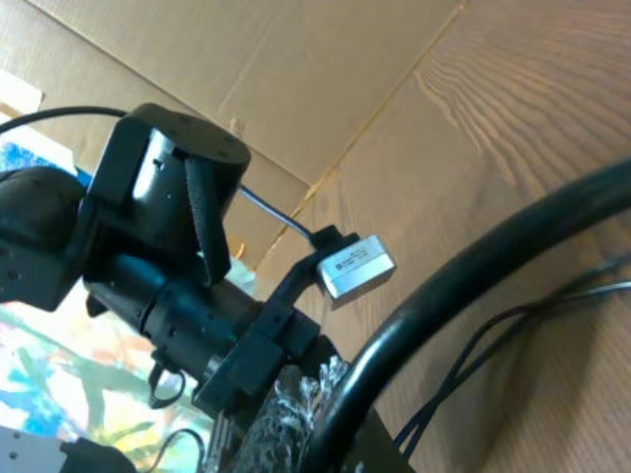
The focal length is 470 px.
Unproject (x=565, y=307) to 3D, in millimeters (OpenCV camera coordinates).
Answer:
(137, 39, 258)

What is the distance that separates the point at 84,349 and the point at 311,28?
851mm

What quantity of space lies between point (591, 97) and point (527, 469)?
26.0 cm

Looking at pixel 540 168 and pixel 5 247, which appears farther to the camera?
pixel 540 168

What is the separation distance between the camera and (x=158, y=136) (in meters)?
0.23

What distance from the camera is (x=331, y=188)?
78.5cm

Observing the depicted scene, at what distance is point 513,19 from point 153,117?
1.517 ft

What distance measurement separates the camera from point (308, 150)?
2.757ft

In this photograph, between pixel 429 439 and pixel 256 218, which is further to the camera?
pixel 256 218

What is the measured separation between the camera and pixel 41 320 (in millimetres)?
1019

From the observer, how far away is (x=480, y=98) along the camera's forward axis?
1.610ft

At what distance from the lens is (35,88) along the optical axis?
0.78m

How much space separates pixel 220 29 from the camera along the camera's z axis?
74.2 centimetres

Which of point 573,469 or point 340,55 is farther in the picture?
point 340,55

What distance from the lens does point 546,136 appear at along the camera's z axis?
35.8cm

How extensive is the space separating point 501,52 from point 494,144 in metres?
0.15

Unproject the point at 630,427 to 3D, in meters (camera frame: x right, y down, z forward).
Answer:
(0.132, 0.080, 0.197)

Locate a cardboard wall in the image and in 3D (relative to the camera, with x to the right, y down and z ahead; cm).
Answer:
(325, 67), at (1.6, -27.9, 77.0)
